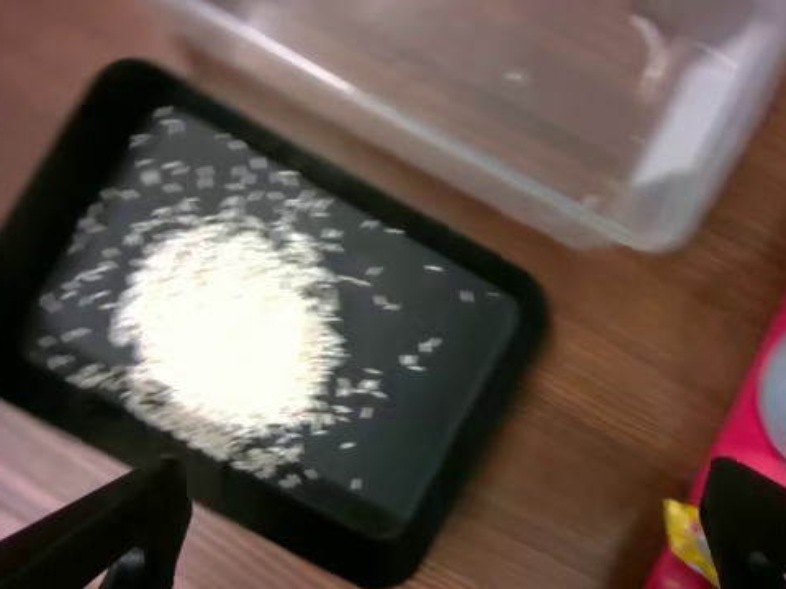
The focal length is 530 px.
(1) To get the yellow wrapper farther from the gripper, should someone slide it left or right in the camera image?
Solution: right
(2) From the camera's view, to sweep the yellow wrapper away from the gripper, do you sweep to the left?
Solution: no
